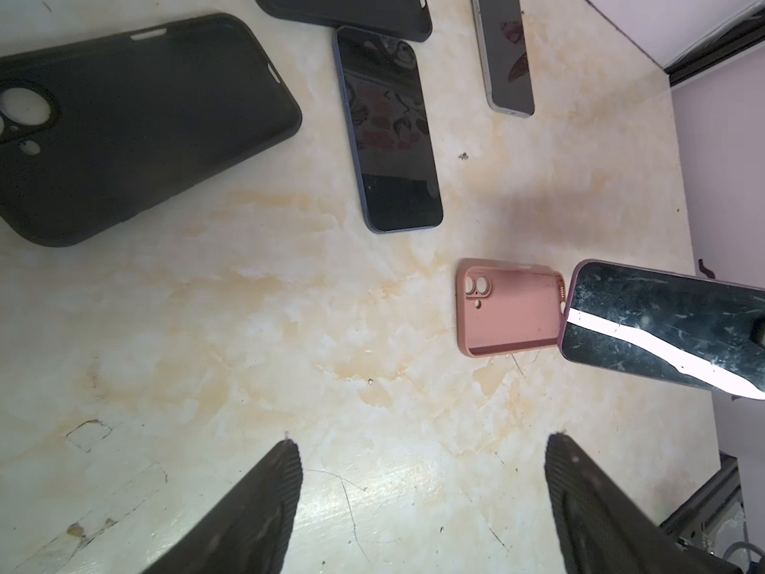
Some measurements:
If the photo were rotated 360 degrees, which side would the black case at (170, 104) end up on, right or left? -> left
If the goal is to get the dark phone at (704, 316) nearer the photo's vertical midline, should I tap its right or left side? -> right
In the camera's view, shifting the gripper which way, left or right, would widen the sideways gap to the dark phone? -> left
